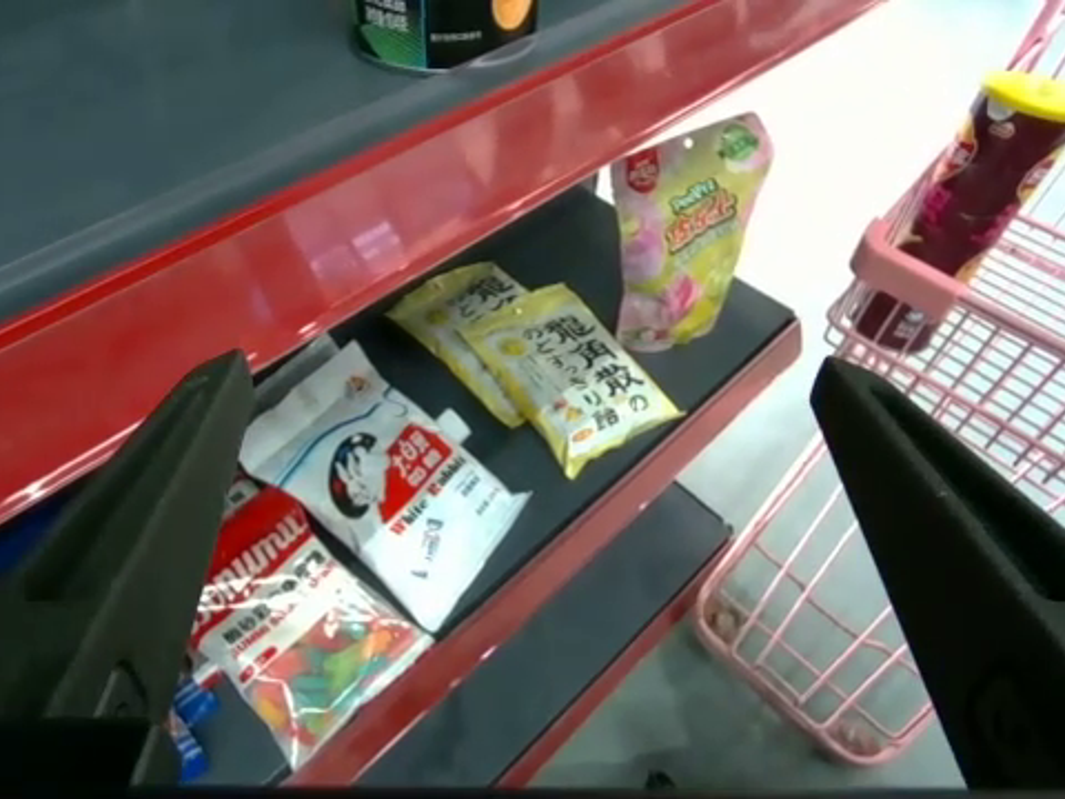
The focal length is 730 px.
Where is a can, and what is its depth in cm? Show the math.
Position in the image: (418, 34)
Edge pixels: (353, 36), (529, 36)
Span in pixels = 529 - 353 = 176 px
Actual span ≈ 5.8 cm
Depth = focal length × actual span / span in pixels = 730 × 5.8 / 176 = 24.1 cm
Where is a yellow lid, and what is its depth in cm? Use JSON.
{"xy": [1048, 98], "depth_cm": 46.6}
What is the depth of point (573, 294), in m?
0.738
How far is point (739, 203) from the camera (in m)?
0.657
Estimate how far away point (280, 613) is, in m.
0.514
